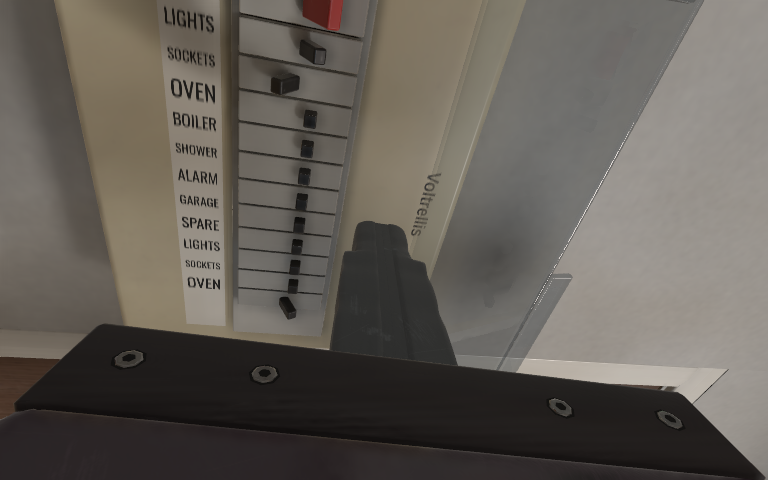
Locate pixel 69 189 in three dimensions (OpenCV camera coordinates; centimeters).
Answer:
(-25.7, -4.1, 33.4)

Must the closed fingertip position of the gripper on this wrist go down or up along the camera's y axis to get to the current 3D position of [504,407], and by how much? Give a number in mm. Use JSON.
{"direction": "down", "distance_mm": 25}

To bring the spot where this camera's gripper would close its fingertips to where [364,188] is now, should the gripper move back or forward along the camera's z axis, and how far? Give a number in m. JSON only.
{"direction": "forward", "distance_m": 0.092}

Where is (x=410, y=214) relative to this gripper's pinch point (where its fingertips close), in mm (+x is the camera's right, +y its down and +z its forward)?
(22, -22, 108)

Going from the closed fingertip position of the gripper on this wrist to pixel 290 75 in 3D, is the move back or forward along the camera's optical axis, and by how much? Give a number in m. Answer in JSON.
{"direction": "forward", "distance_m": 0.030}

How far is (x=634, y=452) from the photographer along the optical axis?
2.53 inches

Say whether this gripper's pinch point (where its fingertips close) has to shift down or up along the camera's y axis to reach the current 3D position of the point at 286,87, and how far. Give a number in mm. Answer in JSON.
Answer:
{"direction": "up", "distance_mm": 82}

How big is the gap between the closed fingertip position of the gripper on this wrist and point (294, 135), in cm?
9.7

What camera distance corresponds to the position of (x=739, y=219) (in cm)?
42.5

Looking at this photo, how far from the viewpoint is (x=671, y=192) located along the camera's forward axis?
1.302 ft

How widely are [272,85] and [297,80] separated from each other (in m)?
0.016

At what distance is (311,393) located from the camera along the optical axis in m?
0.064

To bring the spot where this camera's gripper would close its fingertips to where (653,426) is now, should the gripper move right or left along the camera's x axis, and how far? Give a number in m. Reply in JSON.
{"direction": "right", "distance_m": 0.050}

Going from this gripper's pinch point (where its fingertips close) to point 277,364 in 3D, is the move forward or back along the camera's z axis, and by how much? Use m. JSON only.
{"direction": "back", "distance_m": 0.117}

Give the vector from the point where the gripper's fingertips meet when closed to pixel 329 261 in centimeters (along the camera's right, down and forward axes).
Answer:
(-3.7, 1.2, 11.7)

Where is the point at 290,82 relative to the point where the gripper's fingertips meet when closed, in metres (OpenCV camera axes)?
(-0.045, -0.085, 0.027)

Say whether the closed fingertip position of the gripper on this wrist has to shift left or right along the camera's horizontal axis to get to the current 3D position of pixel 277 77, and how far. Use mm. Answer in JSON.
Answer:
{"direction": "left", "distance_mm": 51}

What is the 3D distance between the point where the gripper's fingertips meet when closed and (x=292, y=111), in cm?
10.1
